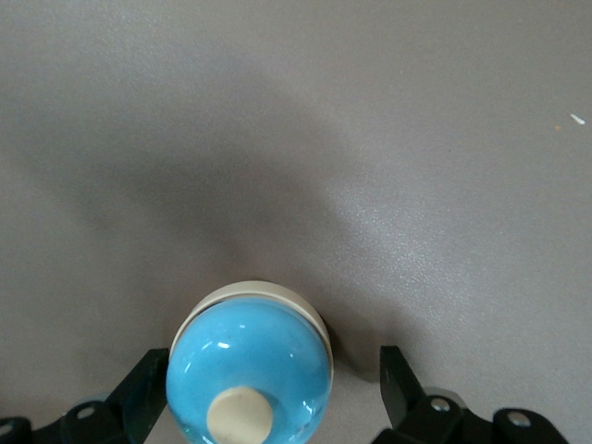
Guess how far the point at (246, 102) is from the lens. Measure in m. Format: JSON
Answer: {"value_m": 0.140}
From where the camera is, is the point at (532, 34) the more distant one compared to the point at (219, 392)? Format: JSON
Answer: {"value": true}
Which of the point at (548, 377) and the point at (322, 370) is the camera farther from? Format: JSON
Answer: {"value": "point at (548, 377)"}
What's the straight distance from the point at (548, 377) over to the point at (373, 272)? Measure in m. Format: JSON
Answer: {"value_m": 0.086}
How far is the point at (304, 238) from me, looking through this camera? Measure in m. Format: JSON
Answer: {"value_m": 0.144}
